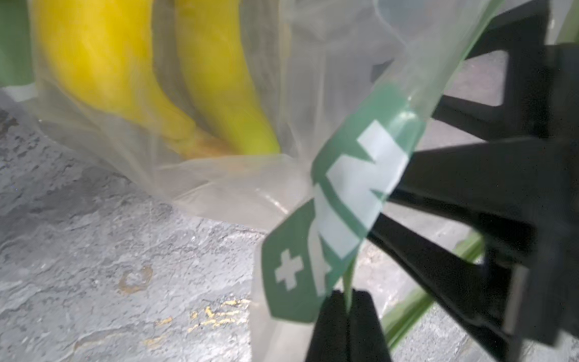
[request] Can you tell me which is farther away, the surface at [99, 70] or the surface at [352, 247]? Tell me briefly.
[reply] The surface at [99, 70] is further.
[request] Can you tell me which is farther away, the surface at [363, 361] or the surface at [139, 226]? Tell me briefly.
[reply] The surface at [139, 226] is further.
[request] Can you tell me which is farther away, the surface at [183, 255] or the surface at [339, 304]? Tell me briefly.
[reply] The surface at [183, 255] is further.
